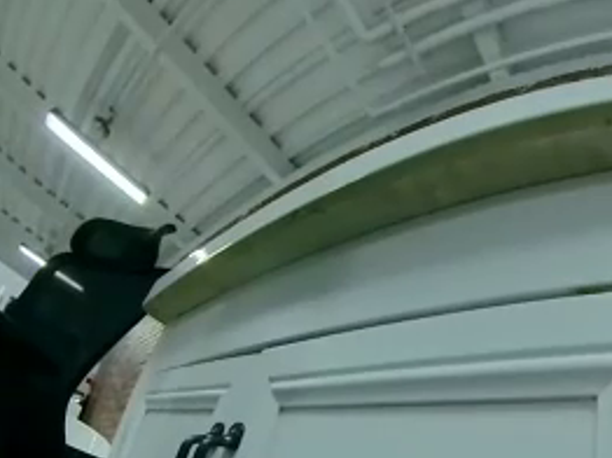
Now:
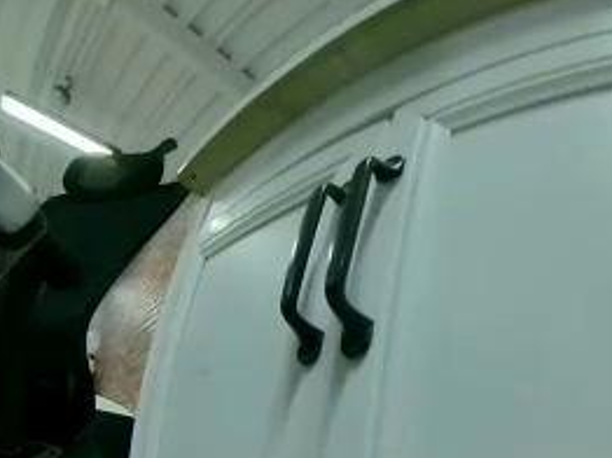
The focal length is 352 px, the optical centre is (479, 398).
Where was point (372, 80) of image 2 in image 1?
[270, 289]
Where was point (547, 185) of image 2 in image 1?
out of view
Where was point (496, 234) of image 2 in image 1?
out of view
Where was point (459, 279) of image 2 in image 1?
out of view
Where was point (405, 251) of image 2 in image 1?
out of view
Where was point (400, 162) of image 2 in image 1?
[240, 436]
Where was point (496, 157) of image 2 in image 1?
out of view
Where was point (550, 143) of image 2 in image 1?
out of view
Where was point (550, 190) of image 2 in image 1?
out of view
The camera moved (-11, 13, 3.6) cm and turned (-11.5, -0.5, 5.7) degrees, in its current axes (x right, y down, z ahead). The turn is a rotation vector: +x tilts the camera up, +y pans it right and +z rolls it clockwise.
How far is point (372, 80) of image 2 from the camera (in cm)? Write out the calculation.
In image 1: (270, 289)
Lens distortion: too large to triangulate
Estimated depth ≈ 22.8 cm
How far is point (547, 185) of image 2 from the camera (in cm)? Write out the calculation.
In image 1: out of view, so can't triangulate
Estimated depth ≈ 13.3 cm
